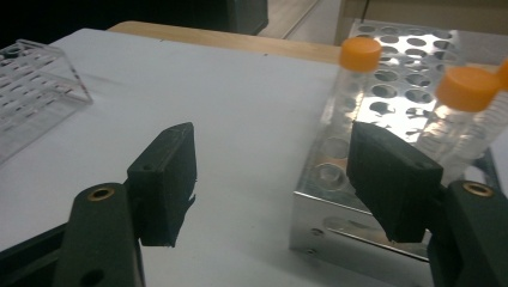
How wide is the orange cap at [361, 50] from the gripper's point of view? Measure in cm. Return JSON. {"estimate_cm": 1.9}
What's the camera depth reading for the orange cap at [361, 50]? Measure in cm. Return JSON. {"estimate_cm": 13.4}
